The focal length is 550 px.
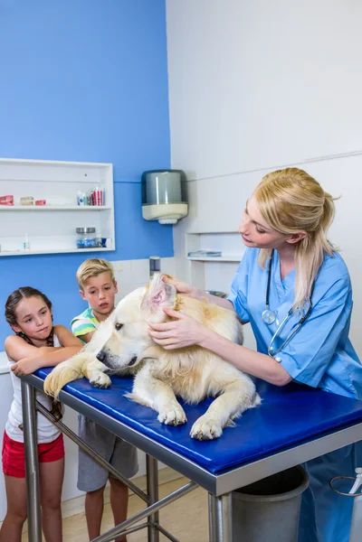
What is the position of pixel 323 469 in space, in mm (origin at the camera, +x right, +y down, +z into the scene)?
(461, 642, 1770)

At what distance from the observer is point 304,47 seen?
9.55ft

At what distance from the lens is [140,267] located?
389cm

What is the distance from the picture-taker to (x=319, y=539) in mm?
1795

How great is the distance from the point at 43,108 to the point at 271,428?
8.99 ft

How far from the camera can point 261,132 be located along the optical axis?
324cm

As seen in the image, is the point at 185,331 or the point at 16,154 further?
the point at 16,154

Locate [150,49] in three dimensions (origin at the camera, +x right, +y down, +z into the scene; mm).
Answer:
(-216, -1582, 3896)

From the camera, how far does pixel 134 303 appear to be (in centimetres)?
165

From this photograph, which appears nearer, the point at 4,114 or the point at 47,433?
the point at 47,433

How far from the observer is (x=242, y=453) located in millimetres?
1181

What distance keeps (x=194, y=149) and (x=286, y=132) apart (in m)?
0.91

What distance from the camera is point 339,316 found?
1.60m

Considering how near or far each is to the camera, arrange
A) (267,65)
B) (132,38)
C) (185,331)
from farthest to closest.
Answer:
(132,38)
(267,65)
(185,331)

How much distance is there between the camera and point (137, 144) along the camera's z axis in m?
3.86

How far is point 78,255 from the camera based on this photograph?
11.8 ft

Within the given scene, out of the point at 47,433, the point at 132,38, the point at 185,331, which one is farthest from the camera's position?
the point at 132,38

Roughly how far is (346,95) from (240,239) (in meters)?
1.18

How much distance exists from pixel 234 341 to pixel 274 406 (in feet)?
0.89

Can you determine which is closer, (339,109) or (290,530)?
(290,530)

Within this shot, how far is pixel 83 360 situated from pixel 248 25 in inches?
93.3

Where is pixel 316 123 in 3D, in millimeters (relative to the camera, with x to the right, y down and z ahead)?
(711, -777, 2875)

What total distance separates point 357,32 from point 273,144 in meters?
0.76
